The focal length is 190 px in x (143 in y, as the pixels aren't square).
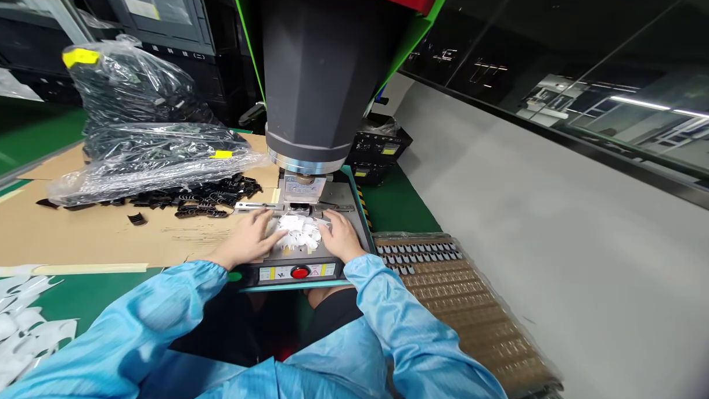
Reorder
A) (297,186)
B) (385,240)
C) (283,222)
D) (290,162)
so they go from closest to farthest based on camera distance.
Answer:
1. (290,162)
2. (297,186)
3. (283,222)
4. (385,240)

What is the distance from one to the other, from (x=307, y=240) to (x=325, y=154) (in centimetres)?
30.9

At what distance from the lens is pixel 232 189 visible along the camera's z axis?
1.614ft

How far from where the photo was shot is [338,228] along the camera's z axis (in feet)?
1.432

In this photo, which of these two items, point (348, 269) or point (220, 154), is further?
point (220, 154)

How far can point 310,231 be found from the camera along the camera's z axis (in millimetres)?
489

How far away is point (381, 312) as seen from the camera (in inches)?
13.58

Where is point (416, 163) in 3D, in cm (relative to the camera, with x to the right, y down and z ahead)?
(75.5, -59.7, 236.6)

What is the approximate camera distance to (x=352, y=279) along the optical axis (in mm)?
392

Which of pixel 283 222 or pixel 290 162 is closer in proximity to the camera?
pixel 290 162

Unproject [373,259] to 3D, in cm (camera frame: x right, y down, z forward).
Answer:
(3.9, 17.1, 40.9)

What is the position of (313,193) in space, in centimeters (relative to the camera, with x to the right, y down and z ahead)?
(-9.4, -1.9, 40.9)

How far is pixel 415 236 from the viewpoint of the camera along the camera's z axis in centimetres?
100.2

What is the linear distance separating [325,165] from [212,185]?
37.8 centimetres

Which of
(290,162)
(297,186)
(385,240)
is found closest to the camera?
(290,162)

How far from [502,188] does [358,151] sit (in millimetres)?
1241

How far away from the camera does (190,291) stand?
26.0 cm

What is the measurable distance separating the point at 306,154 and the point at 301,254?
12.91 inches

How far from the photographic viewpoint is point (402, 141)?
158.1 cm

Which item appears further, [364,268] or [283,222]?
[283,222]

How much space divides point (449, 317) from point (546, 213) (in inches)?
56.94

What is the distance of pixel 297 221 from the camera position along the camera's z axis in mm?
485

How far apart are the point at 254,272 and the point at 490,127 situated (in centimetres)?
203.4
